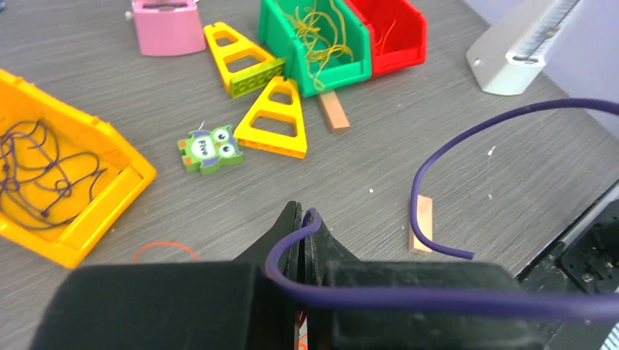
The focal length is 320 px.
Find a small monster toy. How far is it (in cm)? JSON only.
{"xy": [209, 149], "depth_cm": 38.1}
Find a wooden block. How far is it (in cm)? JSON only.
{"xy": [336, 118], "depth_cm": 45.3}
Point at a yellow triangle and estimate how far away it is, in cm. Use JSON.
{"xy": [285, 145], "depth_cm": 40.9}
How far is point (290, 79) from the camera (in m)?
0.464
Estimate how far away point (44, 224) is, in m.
0.318
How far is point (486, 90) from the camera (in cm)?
57.2
